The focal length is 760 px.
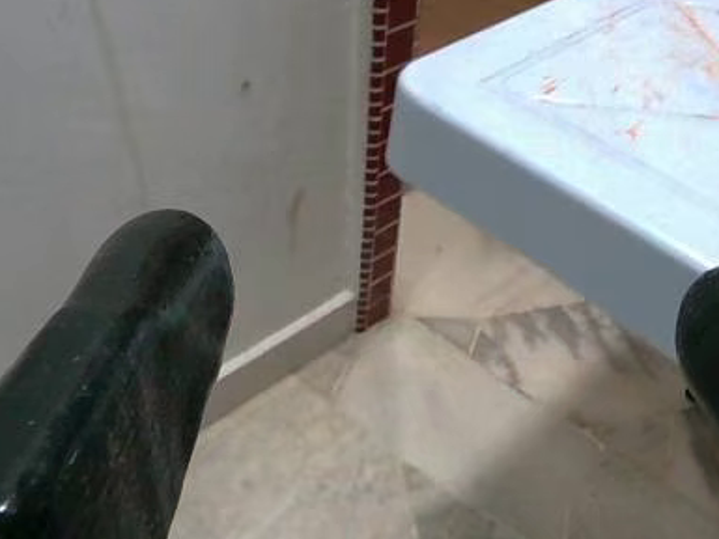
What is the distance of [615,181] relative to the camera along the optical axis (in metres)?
0.27

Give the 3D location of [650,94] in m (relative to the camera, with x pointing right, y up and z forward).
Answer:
(0.123, 0.075, 0.311)

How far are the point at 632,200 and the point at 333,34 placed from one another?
0.63m

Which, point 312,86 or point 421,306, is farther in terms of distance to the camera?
point 421,306

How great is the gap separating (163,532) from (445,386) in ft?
3.39

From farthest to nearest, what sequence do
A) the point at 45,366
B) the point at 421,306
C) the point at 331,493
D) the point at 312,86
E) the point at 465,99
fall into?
the point at 421,306 → the point at 331,493 → the point at 312,86 → the point at 465,99 → the point at 45,366

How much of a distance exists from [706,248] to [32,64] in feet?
1.83

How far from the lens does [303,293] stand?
1045mm

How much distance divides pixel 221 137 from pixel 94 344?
760mm

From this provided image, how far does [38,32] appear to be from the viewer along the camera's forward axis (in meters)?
0.61

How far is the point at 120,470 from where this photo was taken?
69 mm

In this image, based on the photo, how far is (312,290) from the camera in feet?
3.46

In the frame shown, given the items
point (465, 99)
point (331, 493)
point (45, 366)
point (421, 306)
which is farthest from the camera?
point (421, 306)

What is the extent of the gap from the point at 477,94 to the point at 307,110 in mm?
581

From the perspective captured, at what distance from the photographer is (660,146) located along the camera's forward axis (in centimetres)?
28.4

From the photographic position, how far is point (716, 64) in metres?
0.33

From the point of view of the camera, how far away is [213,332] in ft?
0.32

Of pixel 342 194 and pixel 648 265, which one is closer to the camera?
pixel 648 265

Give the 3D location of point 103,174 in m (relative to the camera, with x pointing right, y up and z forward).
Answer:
(-0.241, 0.091, 0.729)

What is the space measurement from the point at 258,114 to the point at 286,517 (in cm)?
49.4

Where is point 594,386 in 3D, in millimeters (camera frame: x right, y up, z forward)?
(346, -172, 1101)

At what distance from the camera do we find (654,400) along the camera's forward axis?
108.6cm

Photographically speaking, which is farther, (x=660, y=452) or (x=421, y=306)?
(x=421, y=306)
